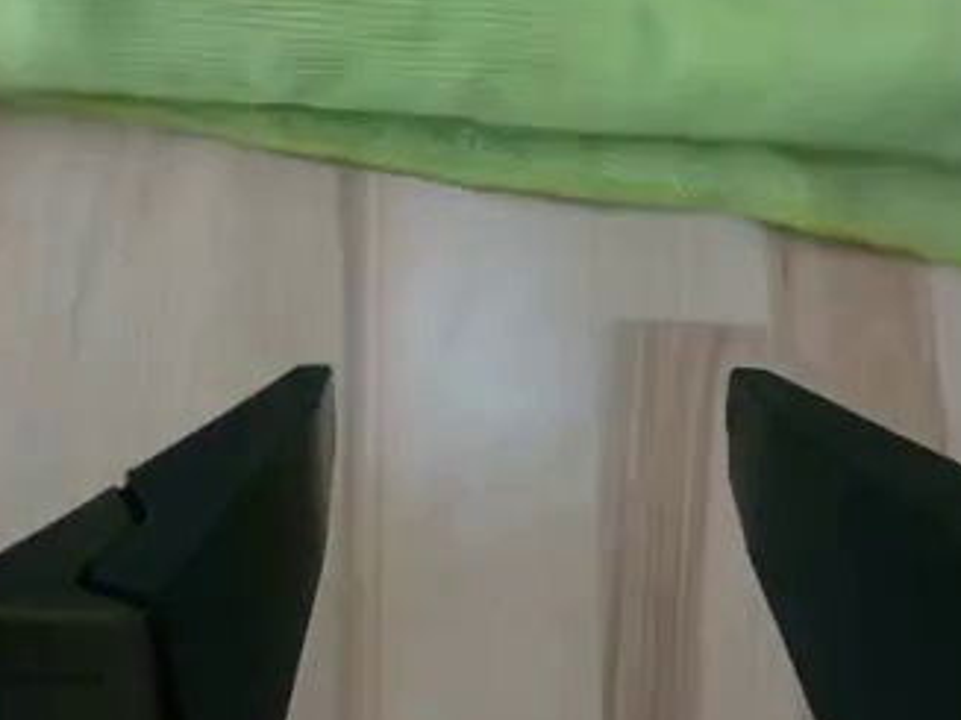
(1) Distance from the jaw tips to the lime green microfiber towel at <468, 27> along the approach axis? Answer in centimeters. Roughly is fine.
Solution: 11 centimeters more.
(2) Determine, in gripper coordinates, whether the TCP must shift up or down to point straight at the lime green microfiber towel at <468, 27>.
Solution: Move up.
